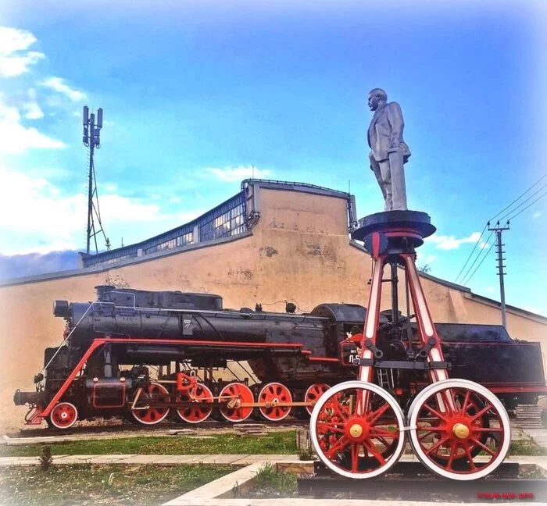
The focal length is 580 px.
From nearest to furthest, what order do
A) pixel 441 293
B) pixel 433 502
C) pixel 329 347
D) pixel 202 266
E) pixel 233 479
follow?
pixel 433 502
pixel 233 479
pixel 329 347
pixel 202 266
pixel 441 293

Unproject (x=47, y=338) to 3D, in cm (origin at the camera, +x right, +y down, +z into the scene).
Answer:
(-644, 244, 1662)

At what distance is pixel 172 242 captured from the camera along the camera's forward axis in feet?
93.7

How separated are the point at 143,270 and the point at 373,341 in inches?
556

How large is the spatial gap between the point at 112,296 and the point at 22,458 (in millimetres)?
6664

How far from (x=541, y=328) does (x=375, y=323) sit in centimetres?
2139

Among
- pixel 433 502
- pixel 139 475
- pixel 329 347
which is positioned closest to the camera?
pixel 433 502

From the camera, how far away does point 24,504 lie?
187 inches

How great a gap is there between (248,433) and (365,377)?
6.16 m

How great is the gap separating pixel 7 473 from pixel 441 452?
4.63 m

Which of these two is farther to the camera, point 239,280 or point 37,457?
point 239,280

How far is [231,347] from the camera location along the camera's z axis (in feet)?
47.8

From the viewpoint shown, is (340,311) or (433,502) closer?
(433,502)

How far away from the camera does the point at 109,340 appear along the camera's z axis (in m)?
13.1

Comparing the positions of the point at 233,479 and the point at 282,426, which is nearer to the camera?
the point at 233,479

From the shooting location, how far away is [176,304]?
48.1 ft

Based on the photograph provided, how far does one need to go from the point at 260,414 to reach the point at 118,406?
382 centimetres

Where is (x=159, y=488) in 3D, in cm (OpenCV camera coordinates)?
(-103, 211, 523)

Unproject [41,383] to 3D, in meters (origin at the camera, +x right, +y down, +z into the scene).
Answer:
(-6.48, 3.64, 16.33)

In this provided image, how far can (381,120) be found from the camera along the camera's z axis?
622 cm

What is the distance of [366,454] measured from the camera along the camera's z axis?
4.96 metres

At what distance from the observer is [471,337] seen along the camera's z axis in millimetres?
16266

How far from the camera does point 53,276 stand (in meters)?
16.9
